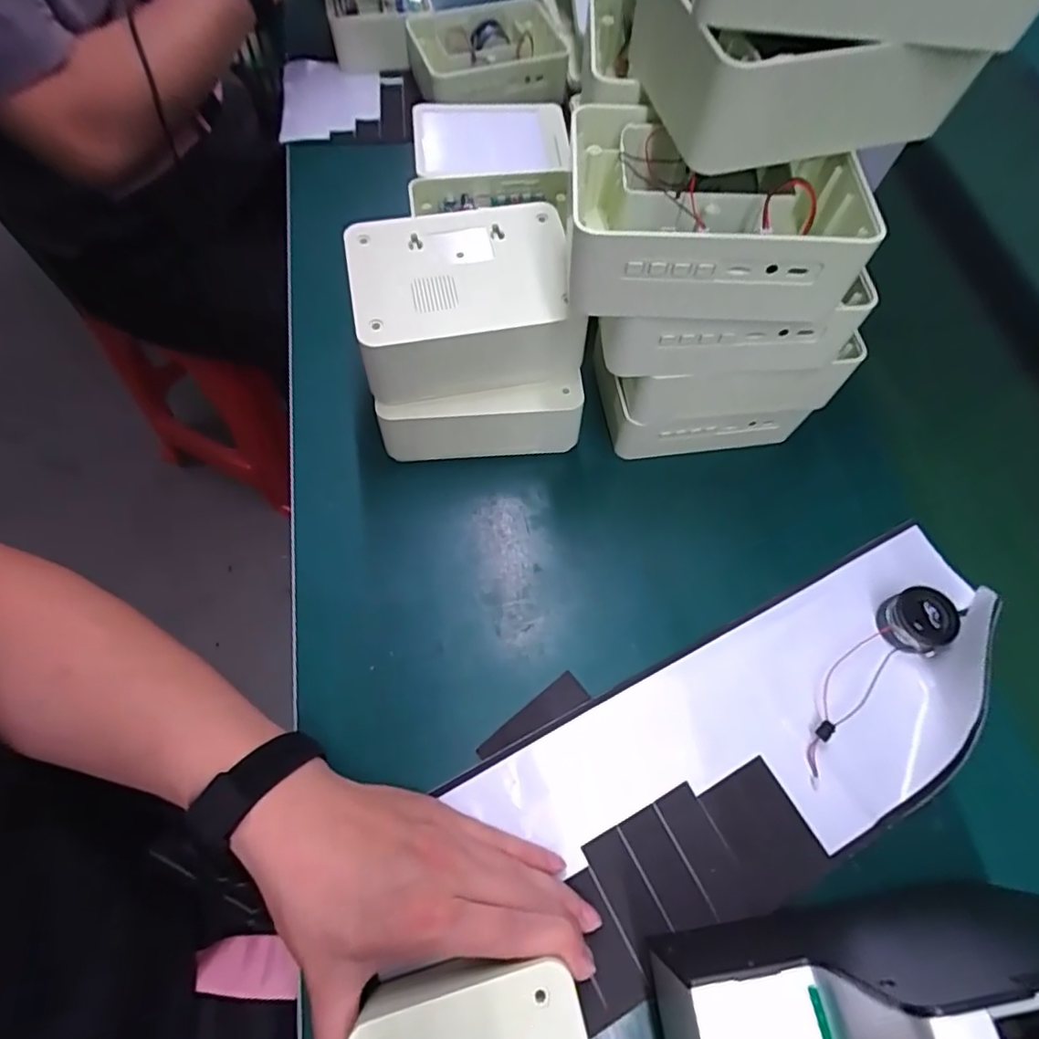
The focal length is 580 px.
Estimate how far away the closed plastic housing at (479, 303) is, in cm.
38.5
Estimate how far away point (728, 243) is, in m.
0.279
